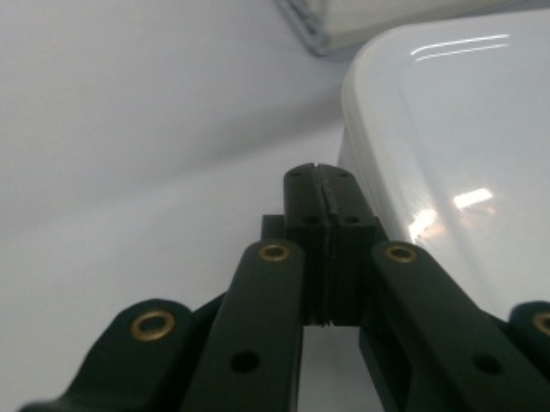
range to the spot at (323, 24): 7.4 inches.
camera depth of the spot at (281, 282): 2.7 inches.
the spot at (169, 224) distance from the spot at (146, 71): 3.6 inches.
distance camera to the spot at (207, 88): 7.4 inches.
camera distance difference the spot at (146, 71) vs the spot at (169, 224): 1.7 inches.
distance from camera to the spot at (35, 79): 7.6 inches.
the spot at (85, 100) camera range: 7.3 inches.
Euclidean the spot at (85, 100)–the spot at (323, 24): 4.9 inches.
